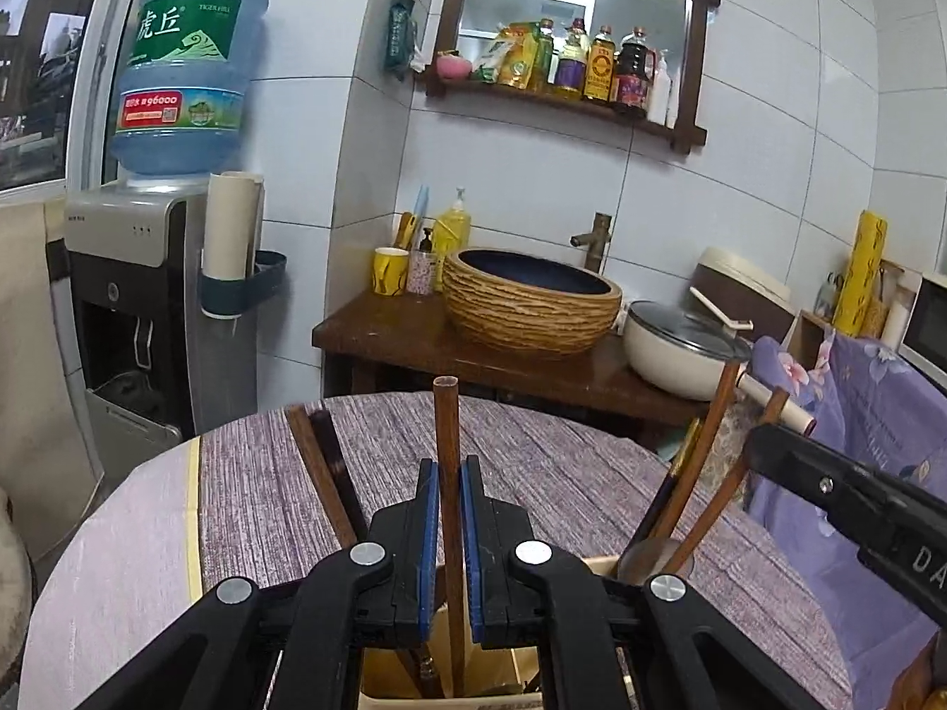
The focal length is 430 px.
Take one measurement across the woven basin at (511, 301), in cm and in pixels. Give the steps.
Actual size ≈ 33.4 cm
Opposite edges: (442, 284), (611, 323)
Size in pixels = sqrt((611 - 442)^2 + (323 - 284)^2) = 173 px
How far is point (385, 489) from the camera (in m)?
0.427
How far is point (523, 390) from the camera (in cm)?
74.8
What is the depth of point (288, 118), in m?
0.691
